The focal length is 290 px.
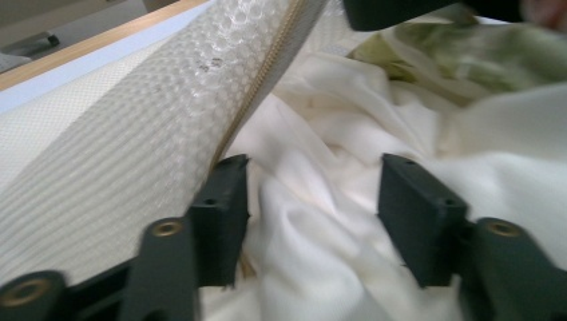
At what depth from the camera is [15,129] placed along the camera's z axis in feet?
0.746

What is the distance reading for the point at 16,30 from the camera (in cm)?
99.8

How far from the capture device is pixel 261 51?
0.092 meters

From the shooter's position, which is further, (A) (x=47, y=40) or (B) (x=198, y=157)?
(A) (x=47, y=40)

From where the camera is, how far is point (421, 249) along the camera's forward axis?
7.2 centimetres

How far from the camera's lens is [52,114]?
0.774ft

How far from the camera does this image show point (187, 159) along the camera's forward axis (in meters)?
0.094

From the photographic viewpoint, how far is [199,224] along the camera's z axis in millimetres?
70

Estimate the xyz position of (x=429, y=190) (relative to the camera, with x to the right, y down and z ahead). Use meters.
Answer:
(0.039, 0.008, 0.076)

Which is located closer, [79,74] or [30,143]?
[30,143]

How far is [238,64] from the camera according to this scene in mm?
92

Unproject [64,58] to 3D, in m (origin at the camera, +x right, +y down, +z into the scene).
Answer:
(-0.257, -0.120, 0.339)

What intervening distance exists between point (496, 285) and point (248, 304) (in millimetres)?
106

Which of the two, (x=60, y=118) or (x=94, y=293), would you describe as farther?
(x=60, y=118)

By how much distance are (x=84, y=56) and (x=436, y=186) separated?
1.185 feet

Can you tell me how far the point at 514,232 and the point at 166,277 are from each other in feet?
0.242

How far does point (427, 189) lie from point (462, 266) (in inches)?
0.79

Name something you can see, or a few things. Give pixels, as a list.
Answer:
- zipper (268, 74)
